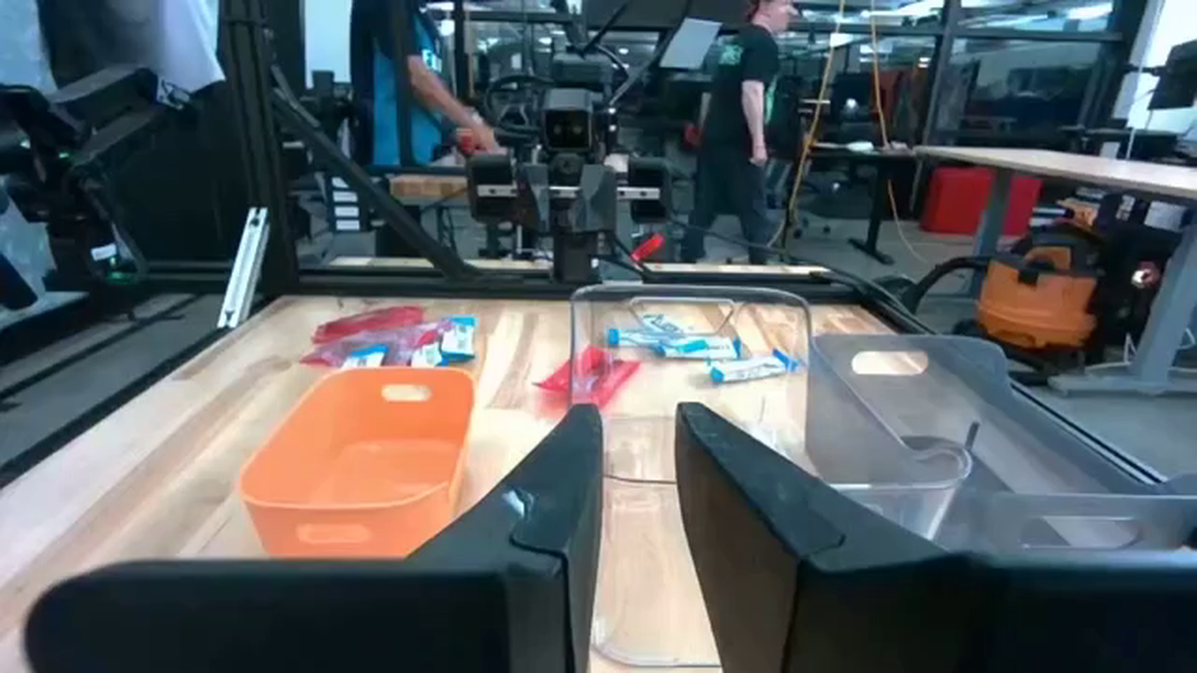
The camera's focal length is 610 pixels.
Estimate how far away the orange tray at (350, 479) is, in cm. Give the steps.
Actual size ≈ 13.3 cm
Edge pixels: (249, 462), (462, 462)
Apparent size = 462 − 249 = 213 px
Depth = focal length × actual size ÷ apparent size = 610 × 13.3 ÷ 213 = 38.1 cm
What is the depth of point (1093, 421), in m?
2.191
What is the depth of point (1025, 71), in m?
4.295
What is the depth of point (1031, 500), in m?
0.265
